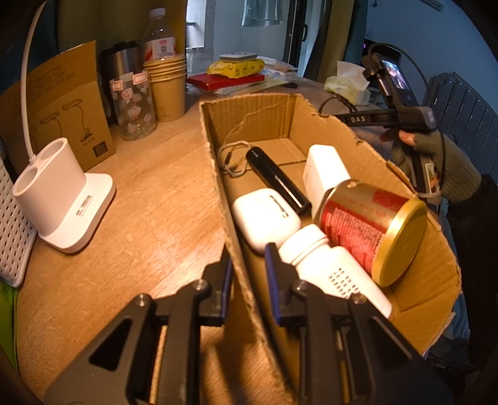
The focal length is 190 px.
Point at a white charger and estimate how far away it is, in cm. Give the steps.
Position in the image: (263, 217)
Edges: (242, 234), (286, 201)
Span in pixels = √((286 − 242)² + (234 − 201)²) = 55 px
True span ≈ 4.2 cm
Distance = focal length × true span ÷ span in pixels = 190 × 4.2 ÷ 55 = 14.5 cm
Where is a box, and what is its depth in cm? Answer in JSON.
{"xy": [282, 124], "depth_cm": 23.5}
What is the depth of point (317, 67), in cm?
90.7
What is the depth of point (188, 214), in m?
0.17
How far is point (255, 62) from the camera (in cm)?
38.9
